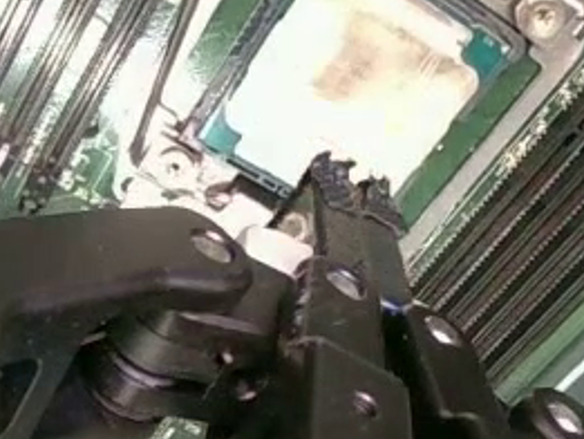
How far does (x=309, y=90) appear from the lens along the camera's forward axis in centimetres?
18.8

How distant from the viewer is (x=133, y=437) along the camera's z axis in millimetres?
108

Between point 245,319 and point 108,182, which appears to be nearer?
point 245,319

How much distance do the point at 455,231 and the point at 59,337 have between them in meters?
0.136

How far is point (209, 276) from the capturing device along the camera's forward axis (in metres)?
0.108

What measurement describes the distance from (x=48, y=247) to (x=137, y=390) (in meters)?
0.023

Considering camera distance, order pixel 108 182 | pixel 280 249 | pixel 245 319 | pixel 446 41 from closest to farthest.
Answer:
pixel 245 319, pixel 280 249, pixel 446 41, pixel 108 182

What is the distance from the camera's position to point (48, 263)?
9.3 cm

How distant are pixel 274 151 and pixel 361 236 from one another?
5.3 cm

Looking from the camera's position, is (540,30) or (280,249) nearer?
(280,249)

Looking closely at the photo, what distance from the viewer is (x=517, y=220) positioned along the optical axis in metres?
0.213

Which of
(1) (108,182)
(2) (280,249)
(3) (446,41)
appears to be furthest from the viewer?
(1) (108,182)

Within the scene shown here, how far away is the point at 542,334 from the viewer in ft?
0.750

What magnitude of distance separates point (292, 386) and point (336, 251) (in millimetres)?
48

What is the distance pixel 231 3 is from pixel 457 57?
48 mm

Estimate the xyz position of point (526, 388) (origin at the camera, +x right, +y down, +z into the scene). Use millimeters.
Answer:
(63, 45, 236)

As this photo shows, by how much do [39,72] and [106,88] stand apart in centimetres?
1.4

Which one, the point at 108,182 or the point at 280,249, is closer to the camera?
the point at 280,249

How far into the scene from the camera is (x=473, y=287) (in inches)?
8.69

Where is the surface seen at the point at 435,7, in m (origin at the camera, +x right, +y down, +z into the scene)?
(0.029, -0.042, 0.182)

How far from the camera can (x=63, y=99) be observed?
0.194m

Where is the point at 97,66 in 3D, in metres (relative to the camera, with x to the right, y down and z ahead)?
(-0.042, -0.033, 0.191)

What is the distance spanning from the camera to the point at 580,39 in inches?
7.43
